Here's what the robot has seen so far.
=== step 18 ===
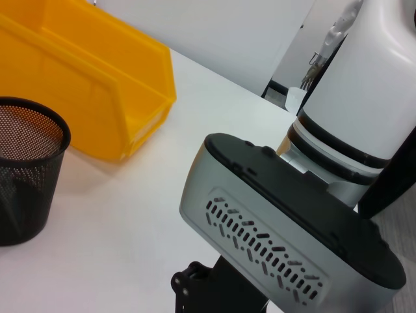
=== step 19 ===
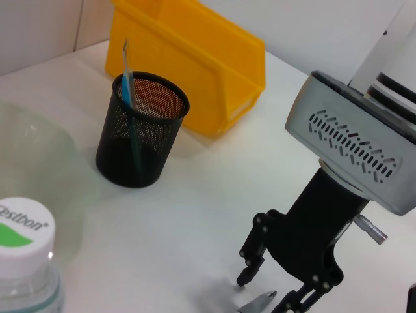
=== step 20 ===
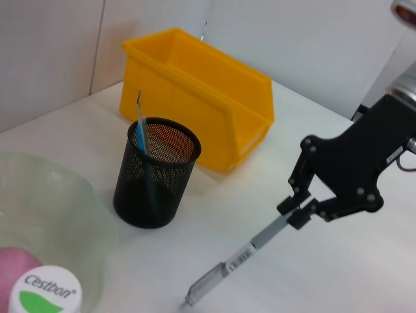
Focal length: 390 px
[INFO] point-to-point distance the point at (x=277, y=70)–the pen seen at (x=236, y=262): 65cm
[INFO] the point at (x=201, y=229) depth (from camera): 49cm
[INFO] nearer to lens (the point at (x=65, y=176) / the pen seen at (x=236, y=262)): The pen seen at (x=236, y=262)
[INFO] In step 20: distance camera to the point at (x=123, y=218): 46cm
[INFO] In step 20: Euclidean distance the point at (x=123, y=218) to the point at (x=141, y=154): 10cm
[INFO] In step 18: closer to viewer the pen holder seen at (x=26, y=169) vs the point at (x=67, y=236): The pen holder seen at (x=26, y=169)
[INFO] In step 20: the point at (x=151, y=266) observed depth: 43cm
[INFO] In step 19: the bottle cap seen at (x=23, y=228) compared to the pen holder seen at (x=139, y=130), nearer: The bottle cap
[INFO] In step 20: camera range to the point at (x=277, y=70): 93cm
